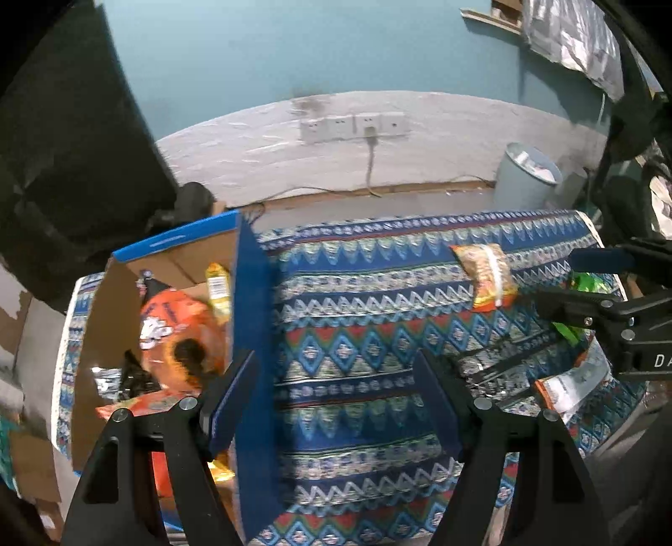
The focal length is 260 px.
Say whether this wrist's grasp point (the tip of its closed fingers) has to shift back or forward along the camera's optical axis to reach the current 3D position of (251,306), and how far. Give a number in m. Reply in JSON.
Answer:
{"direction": "forward", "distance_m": 0.102}

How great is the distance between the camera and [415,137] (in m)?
0.74

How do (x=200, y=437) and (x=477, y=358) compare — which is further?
(x=477, y=358)

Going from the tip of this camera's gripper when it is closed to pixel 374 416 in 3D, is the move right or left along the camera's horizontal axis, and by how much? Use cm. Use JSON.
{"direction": "right", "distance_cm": 4.0}

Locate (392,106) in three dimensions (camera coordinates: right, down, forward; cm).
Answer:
(18.0, -54.8, 64.7)

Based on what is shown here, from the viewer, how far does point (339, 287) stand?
311mm

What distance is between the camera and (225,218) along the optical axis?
255mm

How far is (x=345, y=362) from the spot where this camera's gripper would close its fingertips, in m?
0.14

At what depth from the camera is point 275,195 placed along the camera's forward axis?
916 mm

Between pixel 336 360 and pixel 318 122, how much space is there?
0.72m

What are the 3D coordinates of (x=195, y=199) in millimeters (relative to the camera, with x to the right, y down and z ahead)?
(-473, -286, 756)

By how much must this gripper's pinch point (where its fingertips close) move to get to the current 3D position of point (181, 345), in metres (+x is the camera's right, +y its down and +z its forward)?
(-0.113, 0.011, 0.033)

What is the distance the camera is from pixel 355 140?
29.57 inches

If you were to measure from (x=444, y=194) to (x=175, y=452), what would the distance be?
1069 millimetres

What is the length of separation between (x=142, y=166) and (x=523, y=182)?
1.22 metres

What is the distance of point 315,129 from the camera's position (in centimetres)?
70.7

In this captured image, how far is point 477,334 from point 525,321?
0.280 feet

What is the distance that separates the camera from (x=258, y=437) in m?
0.18

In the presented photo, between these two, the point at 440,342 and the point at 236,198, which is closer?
the point at 440,342

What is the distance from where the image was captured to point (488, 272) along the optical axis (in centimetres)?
28.0

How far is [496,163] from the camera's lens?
81.2cm

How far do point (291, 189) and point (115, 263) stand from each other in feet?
2.39

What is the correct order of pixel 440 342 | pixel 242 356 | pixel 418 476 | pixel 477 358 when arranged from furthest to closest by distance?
pixel 440 342 → pixel 477 358 → pixel 418 476 → pixel 242 356

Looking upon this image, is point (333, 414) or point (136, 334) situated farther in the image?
point (136, 334)

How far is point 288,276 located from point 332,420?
0.18m

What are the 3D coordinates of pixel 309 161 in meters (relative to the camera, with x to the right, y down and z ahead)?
(-0.085, -0.417, 0.806)

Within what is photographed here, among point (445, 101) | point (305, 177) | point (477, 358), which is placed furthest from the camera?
point (305, 177)
